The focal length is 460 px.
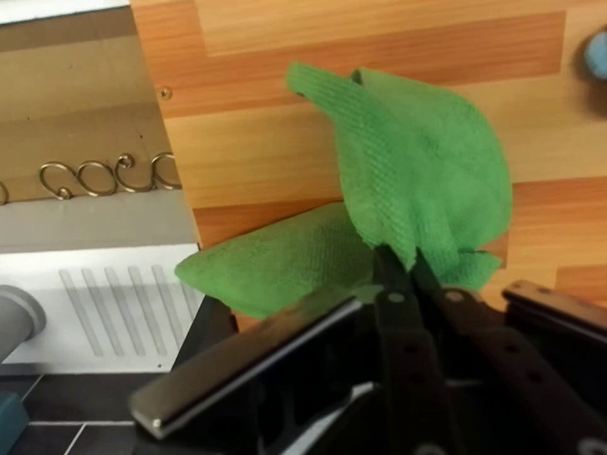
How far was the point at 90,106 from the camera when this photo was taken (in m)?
0.394

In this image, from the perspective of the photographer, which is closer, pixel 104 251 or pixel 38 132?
pixel 104 251

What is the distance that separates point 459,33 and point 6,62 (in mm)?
354

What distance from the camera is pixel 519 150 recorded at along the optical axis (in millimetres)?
256

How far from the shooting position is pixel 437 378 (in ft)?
0.280

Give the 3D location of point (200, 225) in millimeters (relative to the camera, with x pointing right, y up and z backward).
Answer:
(-69, 1, -317)

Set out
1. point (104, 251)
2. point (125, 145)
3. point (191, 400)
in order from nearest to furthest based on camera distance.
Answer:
point (191, 400) < point (104, 251) < point (125, 145)

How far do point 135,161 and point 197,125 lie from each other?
155mm

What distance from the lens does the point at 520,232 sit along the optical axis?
0.279 m

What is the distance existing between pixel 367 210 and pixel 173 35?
0.170 metres

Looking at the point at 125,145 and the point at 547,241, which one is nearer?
the point at 547,241

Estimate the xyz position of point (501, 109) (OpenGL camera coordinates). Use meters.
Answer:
(0.108, 0.065, -0.248)

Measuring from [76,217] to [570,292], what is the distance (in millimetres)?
384

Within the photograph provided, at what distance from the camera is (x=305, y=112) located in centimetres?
26.9

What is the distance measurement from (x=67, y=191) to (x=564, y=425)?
0.451m

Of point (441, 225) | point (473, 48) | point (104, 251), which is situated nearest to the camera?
point (441, 225)

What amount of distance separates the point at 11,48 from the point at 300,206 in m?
0.275

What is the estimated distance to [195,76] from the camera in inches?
10.66

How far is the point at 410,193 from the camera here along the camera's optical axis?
16.3 centimetres

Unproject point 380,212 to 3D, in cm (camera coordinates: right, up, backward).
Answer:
(2.6, 0.5, -15.8)

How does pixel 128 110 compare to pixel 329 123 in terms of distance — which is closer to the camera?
pixel 329 123

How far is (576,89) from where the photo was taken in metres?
0.237

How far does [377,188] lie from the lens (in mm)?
158
